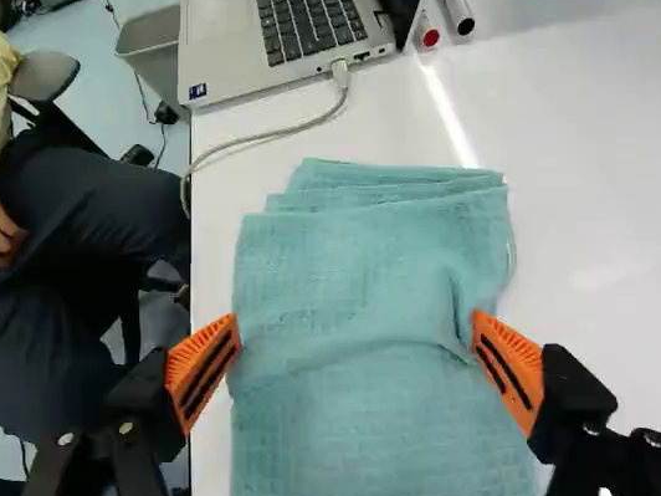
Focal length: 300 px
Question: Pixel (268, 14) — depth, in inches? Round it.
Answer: around 14in

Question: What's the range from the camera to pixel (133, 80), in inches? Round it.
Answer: around 66in

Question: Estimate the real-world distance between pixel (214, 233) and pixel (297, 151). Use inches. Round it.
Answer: around 4in

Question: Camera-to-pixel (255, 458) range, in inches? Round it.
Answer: around 6in

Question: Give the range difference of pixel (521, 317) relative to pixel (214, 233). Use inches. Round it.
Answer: around -3in

